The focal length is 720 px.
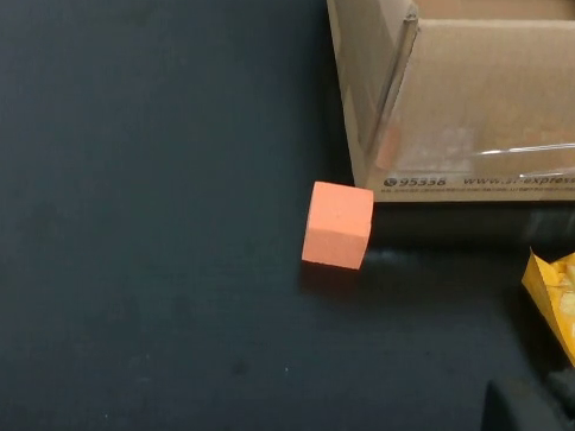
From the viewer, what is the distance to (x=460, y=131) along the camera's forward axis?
0.414 meters

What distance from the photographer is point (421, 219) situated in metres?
0.475

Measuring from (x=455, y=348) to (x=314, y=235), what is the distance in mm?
105

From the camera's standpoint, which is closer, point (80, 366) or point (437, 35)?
point (437, 35)

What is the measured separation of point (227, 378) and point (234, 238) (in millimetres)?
96

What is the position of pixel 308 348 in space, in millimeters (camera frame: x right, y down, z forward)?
(12, 77, 411)

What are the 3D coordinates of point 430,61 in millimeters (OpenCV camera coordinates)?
(71, -77, 368)

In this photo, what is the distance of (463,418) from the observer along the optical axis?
15.47 inches

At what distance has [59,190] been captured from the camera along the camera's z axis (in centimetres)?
46.6

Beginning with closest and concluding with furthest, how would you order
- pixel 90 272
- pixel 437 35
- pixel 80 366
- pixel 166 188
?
1. pixel 437 35
2. pixel 80 366
3. pixel 90 272
4. pixel 166 188

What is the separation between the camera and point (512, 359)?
41.8cm

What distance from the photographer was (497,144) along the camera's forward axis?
427 millimetres

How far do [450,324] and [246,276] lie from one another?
125mm

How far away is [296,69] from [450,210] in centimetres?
16.6

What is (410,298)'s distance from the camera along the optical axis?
438 mm

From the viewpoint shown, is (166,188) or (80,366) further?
(166,188)

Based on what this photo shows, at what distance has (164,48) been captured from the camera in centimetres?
55.8

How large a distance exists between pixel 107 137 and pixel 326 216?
0.174 meters

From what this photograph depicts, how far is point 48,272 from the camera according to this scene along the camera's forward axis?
427mm

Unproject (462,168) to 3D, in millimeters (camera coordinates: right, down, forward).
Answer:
(107, -29, 445)

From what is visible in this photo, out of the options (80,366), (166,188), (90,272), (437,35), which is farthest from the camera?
(166,188)

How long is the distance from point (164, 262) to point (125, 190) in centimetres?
6.4

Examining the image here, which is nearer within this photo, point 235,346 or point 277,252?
point 235,346
